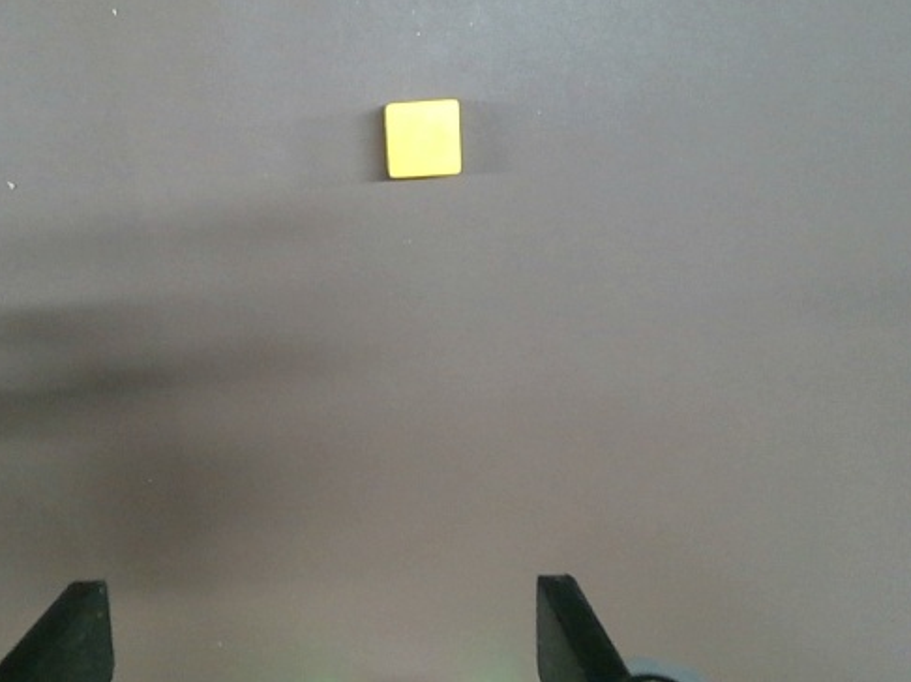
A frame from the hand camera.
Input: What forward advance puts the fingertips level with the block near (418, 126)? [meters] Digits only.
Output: 0.350
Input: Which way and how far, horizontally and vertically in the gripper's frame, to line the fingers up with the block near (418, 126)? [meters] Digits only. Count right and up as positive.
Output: [+0.046, +0.156]
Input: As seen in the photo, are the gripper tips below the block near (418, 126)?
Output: yes
